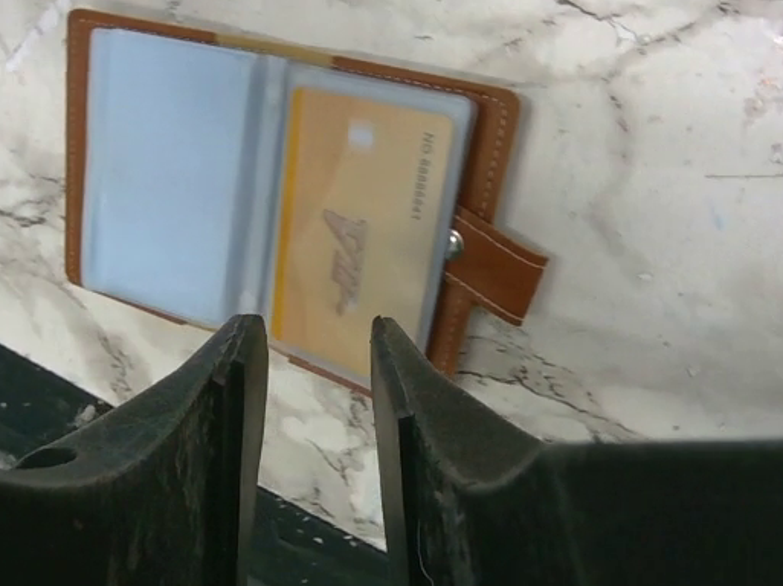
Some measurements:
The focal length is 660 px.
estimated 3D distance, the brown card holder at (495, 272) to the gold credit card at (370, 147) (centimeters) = 5
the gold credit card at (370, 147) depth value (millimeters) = 192
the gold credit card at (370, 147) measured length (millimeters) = 87
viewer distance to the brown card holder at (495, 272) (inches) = 7
